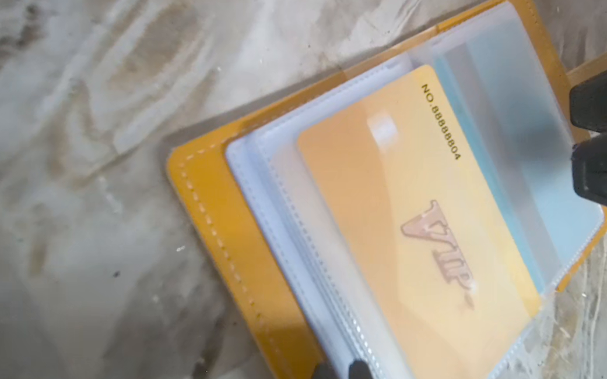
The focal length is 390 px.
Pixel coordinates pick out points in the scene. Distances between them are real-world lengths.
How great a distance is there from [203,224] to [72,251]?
0.027 meters

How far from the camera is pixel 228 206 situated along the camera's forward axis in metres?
0.100

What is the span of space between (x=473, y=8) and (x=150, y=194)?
13.1 centimetres

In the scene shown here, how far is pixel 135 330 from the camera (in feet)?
0.312

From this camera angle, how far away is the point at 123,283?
0.313 ft

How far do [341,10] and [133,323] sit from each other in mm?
101

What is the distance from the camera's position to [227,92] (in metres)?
0.108

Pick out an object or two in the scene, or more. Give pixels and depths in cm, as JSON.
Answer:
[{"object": "open mustard-yellow leather card holder", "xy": [213, 222], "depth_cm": 10.0}]

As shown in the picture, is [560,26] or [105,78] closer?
[105,78]

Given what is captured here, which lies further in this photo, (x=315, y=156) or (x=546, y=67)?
(x=546, y=67)

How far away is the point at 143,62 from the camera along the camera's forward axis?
101mm

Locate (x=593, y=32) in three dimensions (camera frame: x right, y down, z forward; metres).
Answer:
(0.146, -0.074, 0.181)

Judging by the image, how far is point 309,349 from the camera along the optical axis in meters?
0.103

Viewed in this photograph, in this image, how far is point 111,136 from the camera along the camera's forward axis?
9.7 cm

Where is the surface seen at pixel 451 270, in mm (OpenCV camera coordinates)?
(44, 22, 115)

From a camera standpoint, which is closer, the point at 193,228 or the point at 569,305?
the point at 193,228

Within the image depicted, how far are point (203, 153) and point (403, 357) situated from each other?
0.237 feet

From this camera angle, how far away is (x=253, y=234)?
101 millimetres
